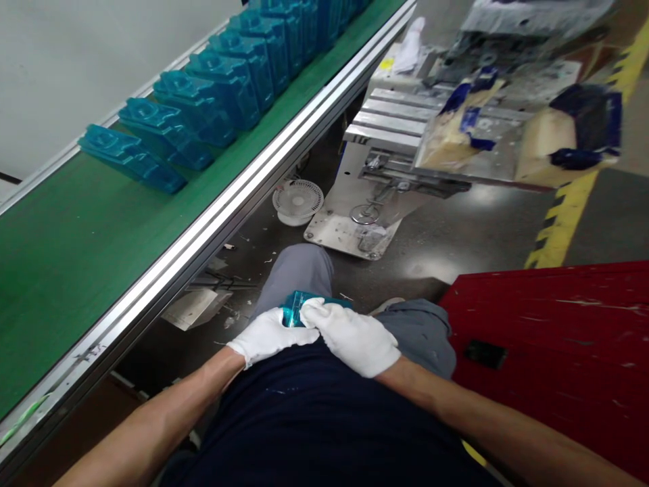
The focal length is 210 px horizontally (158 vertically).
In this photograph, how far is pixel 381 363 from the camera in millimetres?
289

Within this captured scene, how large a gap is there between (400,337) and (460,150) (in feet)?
1.447

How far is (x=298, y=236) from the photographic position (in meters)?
1.260

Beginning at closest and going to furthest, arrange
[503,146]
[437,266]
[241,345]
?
[241,345] < [503,146] < [437,266]

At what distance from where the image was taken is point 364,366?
0.287 metres

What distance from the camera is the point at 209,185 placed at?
1.151 ft

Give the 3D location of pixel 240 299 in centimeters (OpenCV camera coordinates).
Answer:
(-46.6, 40.9, 109.0)

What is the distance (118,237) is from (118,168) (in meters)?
0.185

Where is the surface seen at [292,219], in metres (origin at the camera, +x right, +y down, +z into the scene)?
(-0.186, -0.174, 1.159)

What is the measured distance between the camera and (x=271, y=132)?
40.1cm

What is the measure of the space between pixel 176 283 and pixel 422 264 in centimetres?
119.8

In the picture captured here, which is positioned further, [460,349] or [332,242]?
[332,242]

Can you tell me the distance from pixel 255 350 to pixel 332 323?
0.119 meters

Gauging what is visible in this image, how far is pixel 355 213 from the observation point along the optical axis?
773mm

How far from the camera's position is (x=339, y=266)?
3.786 feet

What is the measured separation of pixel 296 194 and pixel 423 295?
3.113 feet

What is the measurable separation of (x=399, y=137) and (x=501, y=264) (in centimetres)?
134.3

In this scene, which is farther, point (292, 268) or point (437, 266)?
point (437, 266)

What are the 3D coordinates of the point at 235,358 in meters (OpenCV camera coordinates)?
(-0.121, 0.208, 0.266)

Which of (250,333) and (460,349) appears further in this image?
(460,349)

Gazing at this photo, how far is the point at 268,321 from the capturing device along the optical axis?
326 mm

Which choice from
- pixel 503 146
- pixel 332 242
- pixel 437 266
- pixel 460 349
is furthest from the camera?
pixel 437 266

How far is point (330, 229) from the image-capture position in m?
1.081
